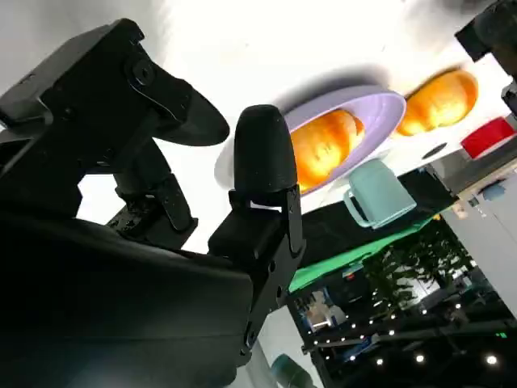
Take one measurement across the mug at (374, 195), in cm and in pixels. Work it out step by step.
Real span ≈ 9.8 cm
Endpoints: (350, 214), (397, 178)
Span in the image = √((397 - 350)² + (214 - 178)²) = 59 px
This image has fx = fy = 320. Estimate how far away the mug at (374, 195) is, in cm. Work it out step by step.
Distance from the camera = focal length × real span / span in the image = 320 × 9.8 / 59 = 53.2 cm
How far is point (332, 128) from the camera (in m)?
0.273
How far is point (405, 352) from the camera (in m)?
4.062
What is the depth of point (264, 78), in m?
0.218
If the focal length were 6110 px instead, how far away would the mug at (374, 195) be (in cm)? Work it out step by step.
Distance from the camera = focal length × real span / span in the image = 6110 × 9.8 / 59 = 1014.9 cm
